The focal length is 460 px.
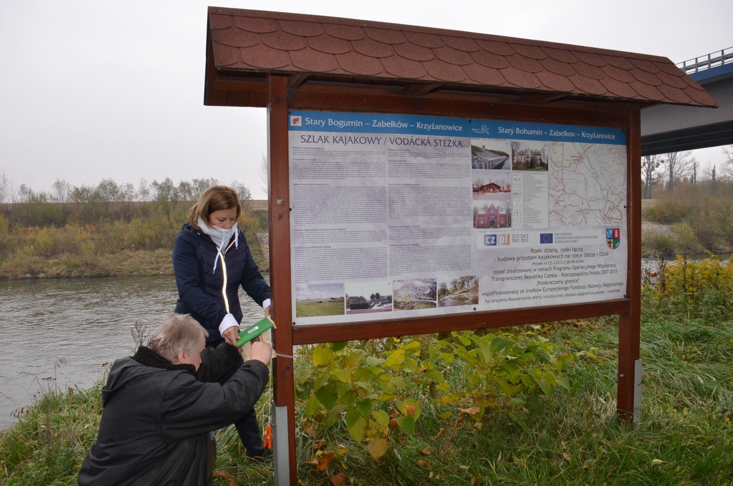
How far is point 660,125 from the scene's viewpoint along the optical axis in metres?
15.4

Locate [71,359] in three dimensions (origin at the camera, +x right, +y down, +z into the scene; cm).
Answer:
(-490, 194, 767)

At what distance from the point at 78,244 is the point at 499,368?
2012 centimetres

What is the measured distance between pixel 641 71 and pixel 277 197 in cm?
258

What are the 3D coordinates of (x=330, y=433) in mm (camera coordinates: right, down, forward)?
(-250, 1334, 3234)

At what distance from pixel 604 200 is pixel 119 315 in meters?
10.3

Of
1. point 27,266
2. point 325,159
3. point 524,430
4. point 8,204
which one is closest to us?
point 325,159

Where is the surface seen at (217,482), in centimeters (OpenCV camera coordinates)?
(-87, 140, 270)

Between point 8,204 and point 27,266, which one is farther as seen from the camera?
point 8,204

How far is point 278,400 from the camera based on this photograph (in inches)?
96.0

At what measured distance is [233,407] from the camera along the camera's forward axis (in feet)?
6.39

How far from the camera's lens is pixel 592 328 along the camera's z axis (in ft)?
20.2

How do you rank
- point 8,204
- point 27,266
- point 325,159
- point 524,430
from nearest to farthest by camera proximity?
point 325,159 < point 524,430 < point 27,266 < point 8,204

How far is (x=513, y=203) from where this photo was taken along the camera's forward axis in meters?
2.86

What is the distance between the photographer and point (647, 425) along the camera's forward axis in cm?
315

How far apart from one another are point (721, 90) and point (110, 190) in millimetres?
24103

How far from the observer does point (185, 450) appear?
1.96 m

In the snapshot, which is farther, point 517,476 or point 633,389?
point 633,389

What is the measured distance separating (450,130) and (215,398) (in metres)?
1.90

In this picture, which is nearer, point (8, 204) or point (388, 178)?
point (388, 178)

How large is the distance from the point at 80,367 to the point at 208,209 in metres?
6.21

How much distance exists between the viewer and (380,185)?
8.32 ft

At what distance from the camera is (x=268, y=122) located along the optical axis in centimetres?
241
